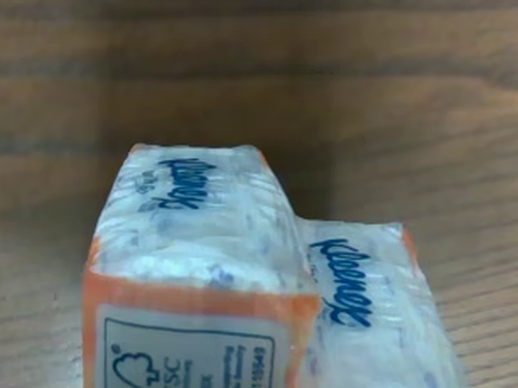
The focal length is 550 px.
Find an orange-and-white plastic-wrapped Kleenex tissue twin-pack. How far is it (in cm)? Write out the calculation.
Pixel: (201, 301)
Edge pixels: (83, 323), (312, 323)
Span in the image = 312 - 83 = 229 px
Real span: about 2.5 cm
Depth = focal length * real span / span in the image = 550 * 2.5 / 229 = 6.0 cm
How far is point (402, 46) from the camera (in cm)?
12.7
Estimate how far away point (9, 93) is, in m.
0.12
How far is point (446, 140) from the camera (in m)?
0.13
